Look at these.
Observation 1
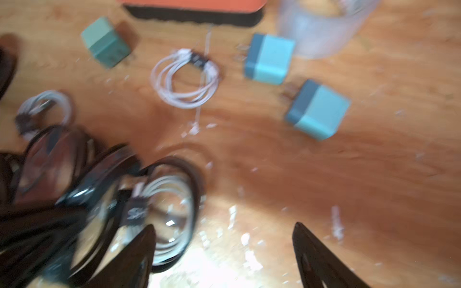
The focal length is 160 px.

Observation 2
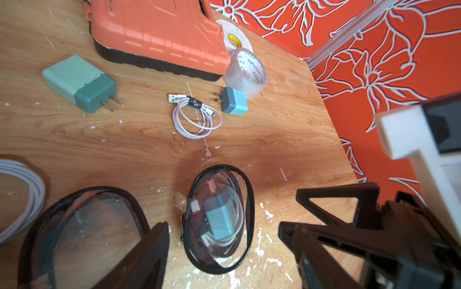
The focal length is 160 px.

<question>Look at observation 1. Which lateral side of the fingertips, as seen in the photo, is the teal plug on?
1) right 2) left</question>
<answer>2</answer>
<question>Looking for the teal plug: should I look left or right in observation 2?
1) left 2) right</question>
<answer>1</answer>
